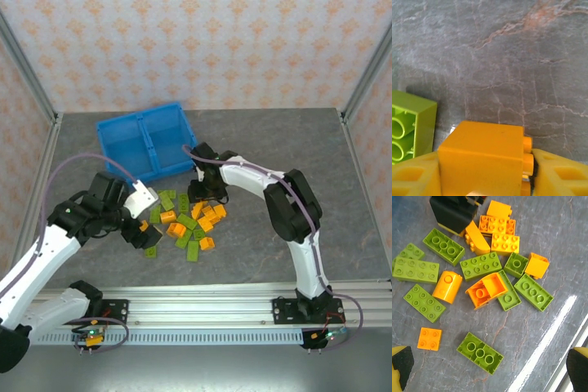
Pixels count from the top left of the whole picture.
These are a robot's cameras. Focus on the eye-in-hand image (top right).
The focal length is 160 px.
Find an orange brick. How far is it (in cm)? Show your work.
Pixel: (483, 155)
Endpoints: (438, 158), (523, 158)
Size in pixels = 523 - 438 = 85 px
True size ≈ 3.9 cm
Distance from the camera = focal length · true size / size in pixels = 160 · 3.9 / 85 = 7.3 cm
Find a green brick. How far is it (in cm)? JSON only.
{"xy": [399, 134], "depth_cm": 9.3}
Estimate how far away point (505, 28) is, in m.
0.082
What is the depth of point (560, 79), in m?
0.082
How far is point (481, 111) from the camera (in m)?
0.098
